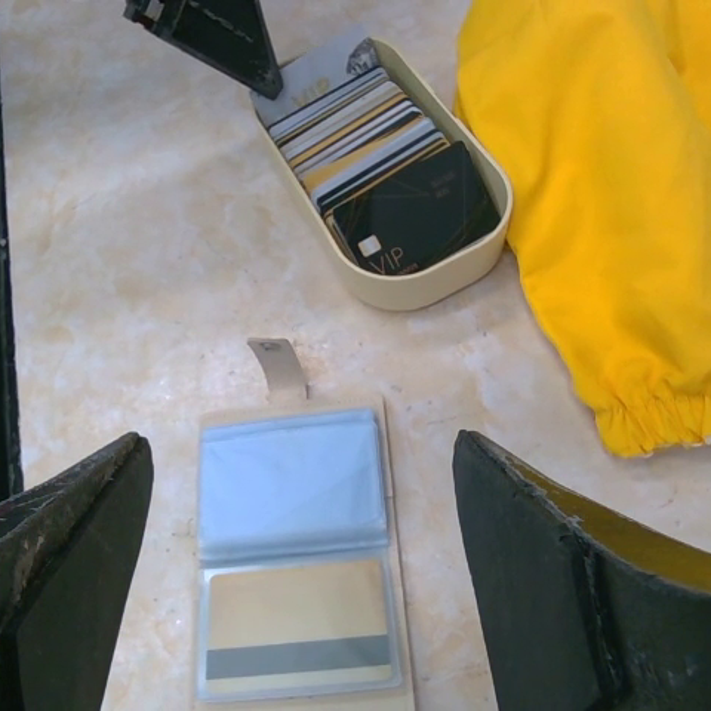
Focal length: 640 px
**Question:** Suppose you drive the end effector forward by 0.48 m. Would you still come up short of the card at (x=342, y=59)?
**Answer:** no

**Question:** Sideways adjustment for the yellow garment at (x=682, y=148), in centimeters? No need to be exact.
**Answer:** That's 18 cm to the right.

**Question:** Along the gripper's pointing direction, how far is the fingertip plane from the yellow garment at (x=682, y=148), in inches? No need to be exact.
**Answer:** 8 in from the fingertips.

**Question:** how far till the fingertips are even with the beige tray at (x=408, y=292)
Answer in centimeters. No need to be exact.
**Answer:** Something like 17 cm.

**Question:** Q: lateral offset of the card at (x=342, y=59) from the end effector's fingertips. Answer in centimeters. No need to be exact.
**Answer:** Around 2 cm to the right.

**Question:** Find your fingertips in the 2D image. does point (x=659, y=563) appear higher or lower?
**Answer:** In the 2D image, point (x=659, y=563) appears lower than the fingertips.

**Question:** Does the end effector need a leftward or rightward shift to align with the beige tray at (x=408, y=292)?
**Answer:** Right.

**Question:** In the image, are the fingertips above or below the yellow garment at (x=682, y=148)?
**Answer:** The fingertips appear below the yellow garment at (x=682, y=148) in the image.

